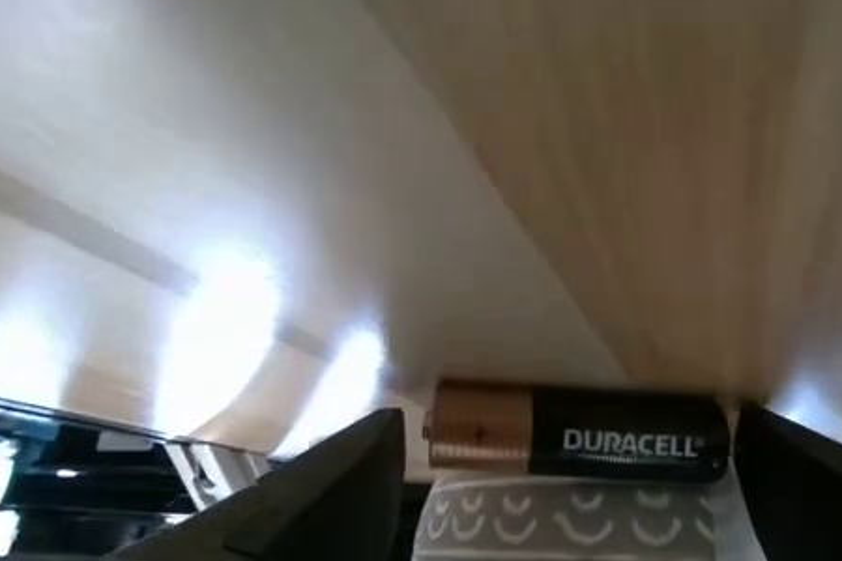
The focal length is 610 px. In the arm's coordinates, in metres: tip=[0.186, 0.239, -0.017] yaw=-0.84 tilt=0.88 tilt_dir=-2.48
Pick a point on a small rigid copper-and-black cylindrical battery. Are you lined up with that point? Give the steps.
Small rigid copper-and-black cylindrical battery: at (579, 442)
Where the gripper would land if lowered vertically: (570, 439)
Gap right in the image: about 0.000 m
Gap up in the image: about 0.009 m
Image right, in the arm's axes = (cos(yaw), sin(yaw)) = (cos(-0.84), sin(-0.84)) = (0.667, -0.745)
Image up, in the arm's axes = (-sin(yaw), cos(yaw)) = (0.745, 0.667)
Move = gap right * image right + gap up * image up = 0.000 * (0.667, -0.745) + 0.009 * (0.745, 0.667) = (0.007, 0.006) m
Target = tip + move = (0.186, 0.239) + (0.007, 0.006) = (0.193, 0.245) m
Length of the move = sqrt(0.007^2 + 0.006^2) = 0.009 m
Lined up (within 0.02 m)? 0.009 < 0.02, so yes
